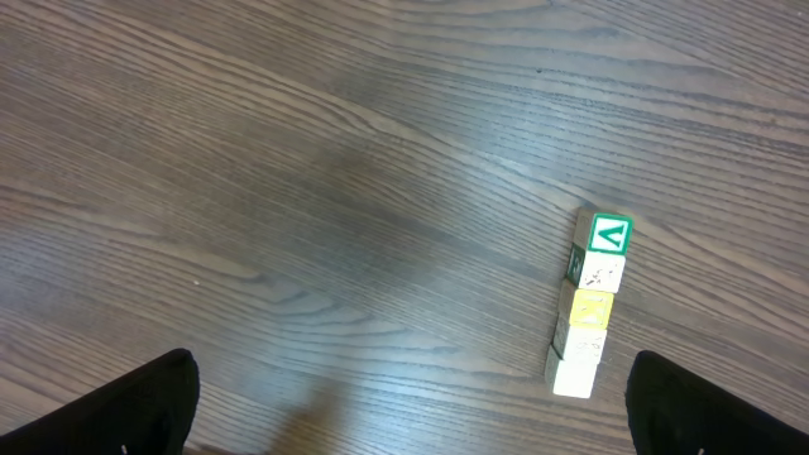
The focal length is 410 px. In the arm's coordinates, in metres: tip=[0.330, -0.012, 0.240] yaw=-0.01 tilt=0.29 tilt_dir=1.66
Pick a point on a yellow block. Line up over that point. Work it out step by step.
Yellow block: at (585, 305)
Going straight down, the gripper lands at: (413, 219)
Offset right in the picture ≈ 0.134 m
Offset up in the picture ≈ -0.060 m
Picture right, in the arm's axes = (cos(yaw), sin(yaw)) = (cos(-0.01), sin(-0.01)) = (1.000, -0.010)
Picture up, in the arm's axes = (-sin(yaw), cos(yaw)) = (0.010, 1.000)
Move = offset right × picture right + offset up × picture up = 0.134 × (1.000, -0.010) + (-0.060) × (0.010, 1.000) = (0.133, -0.061) m
Goal = tip + move = (0.330, -0.012) + (0.133, -0.061) = (0.463, -0.073) m
Length of the move = √(0.133² + (-0.061)²) = 0.146 m
Lined up already (within 0.02 m)? 0.146 ≥ 0.02, so no
